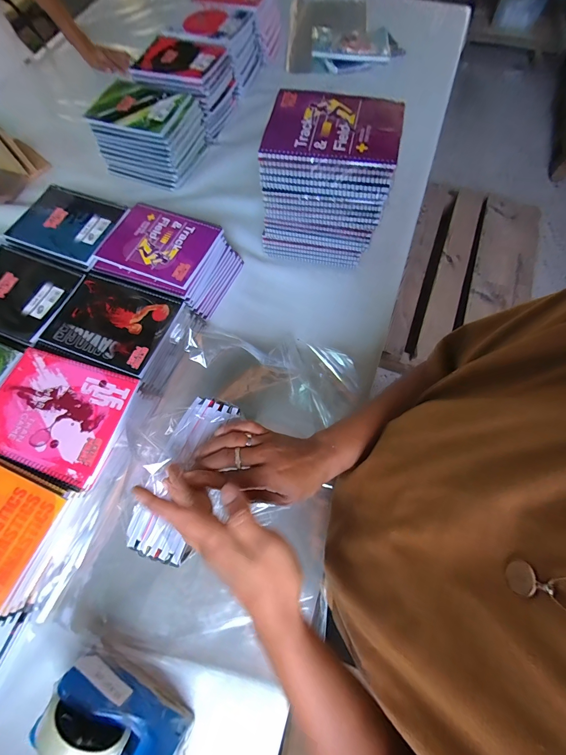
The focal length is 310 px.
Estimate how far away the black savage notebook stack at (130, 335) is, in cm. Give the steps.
Opposite edges: (62, 307), (181, 356)
Actual size: about 22.9 cm
Size in pixels = sqrt((181 - 62)^2 + (356 - 307)^2) = 129 px
Distance from the camera = focal length * actual size / size in pixels = 310 * 22.9 / 129 = 55.0 cm
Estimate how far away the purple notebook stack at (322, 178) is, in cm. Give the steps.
Opposite edges: (331, 93), (331, 266)
Actual size: about 31.2 cm
Size in pixels = 266 - 93 = 173 px
Distance from the camera = focal length * actual size / size in pixels = 310 * 31.2 / 173 = 55.9 cm
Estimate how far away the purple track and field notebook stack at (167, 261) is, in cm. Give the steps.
Opposite edges: (113, 230), (233, 282)
Actual size: about 25.5 cm
Size in pixels = sqrt((233 - 113)^2 + (282 - 230)^2) = 131 px
Distance from the camera = focal length * actual size / size in pixels = 310 * 25.5 / 131 = 60.3 cm
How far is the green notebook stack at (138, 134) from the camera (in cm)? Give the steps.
Opposite edges: (86, 120), (203, 120)
Actual size: about 28.2 cm
Size in pixels = 203 - 86 = 117 px
Distance from the camera = focal length * actual size / size in pixels = 310 * 28.2 / 117 = 74.7 cm
